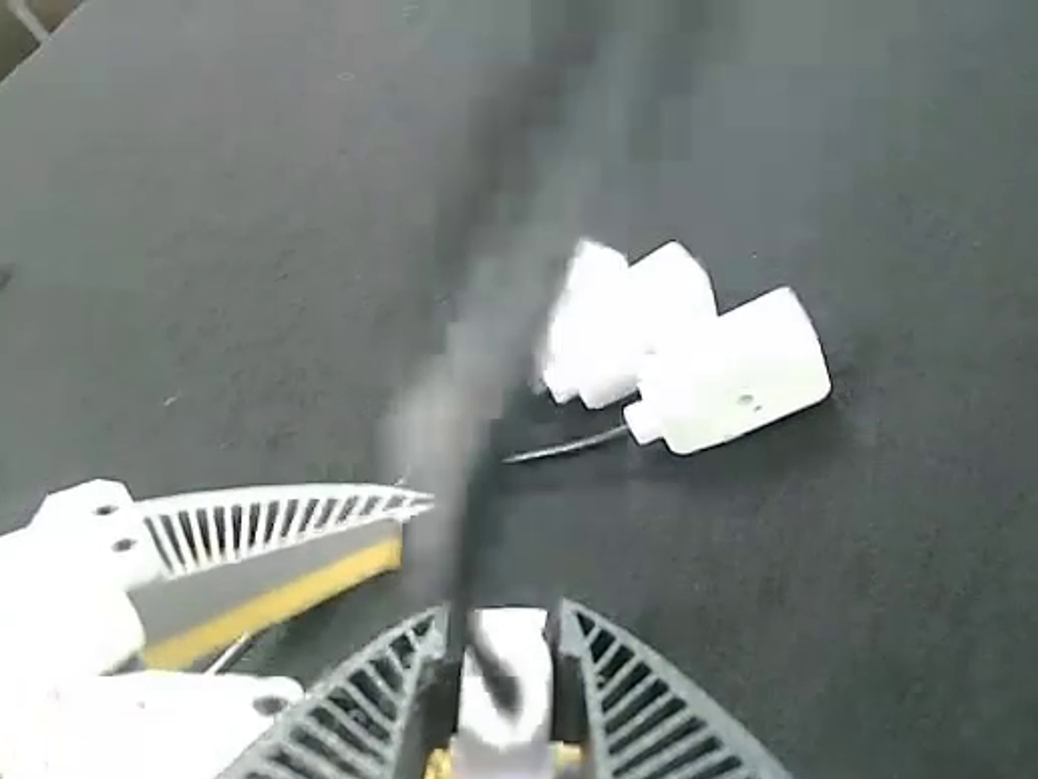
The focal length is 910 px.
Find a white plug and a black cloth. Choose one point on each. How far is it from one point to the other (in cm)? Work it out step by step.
White plug: pixel (749, 371), depth ≈ 22.8 cm
Black cloth: pixel (932, 582), depth ≈ 21.5 cm
Difference across the image ≈ 6.5 cm
Depth difference = 22.8 - 21.5 = 1.3 cm
Distance = √(difference across the image² + depth difference²) = √(6.5² + 1.3²) = 6.6 cm
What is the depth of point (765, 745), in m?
0.211
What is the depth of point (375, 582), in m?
0.266
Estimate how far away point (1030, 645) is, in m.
0.202
